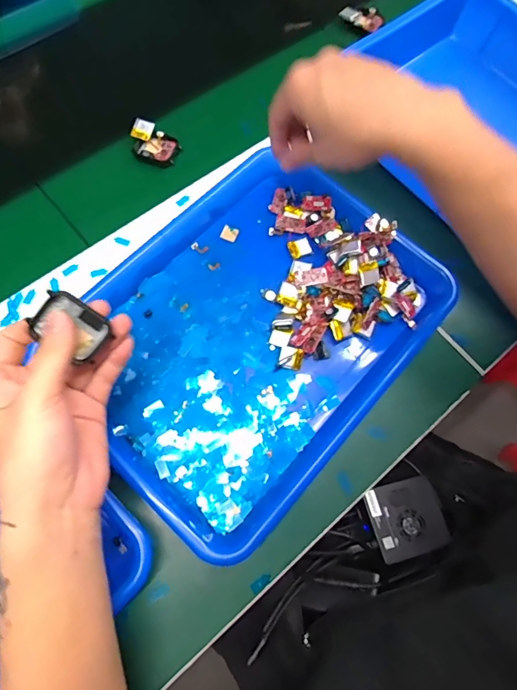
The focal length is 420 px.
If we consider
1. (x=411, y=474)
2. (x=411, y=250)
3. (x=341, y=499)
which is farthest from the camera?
(x=411, y=474)

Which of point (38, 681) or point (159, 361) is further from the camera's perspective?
point (159, 361)

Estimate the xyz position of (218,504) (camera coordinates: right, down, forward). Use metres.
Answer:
(-0.033, 0.129, 0.338)

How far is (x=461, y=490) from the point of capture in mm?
482

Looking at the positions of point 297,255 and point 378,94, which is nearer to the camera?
point 378,94

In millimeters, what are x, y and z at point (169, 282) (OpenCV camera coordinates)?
(-85, -60, 403)

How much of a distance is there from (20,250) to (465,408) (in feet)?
3.571

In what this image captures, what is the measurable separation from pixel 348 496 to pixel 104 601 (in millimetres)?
202

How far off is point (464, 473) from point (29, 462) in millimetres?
522

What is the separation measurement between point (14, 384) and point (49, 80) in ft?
2.786

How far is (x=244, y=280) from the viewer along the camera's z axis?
16.06 inches

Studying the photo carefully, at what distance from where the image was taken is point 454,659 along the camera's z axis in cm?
31.4

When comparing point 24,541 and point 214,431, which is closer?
point 24,541

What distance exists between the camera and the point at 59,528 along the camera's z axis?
0.776 feet

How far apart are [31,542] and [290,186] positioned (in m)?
0.372

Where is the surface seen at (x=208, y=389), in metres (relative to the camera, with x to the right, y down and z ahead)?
(-0.044, 0.039, 0.368)

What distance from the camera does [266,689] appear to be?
0.467 metres

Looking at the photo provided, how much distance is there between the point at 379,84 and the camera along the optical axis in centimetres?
28.0

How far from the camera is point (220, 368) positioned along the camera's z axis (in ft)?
1.235

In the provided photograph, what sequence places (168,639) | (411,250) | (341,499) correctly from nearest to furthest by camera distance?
1. (168,639)
2. (341,499)
3. (411,250)

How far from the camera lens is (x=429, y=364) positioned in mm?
399

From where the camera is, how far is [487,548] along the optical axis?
32.8 centimetres

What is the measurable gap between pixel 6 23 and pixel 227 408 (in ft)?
1.975
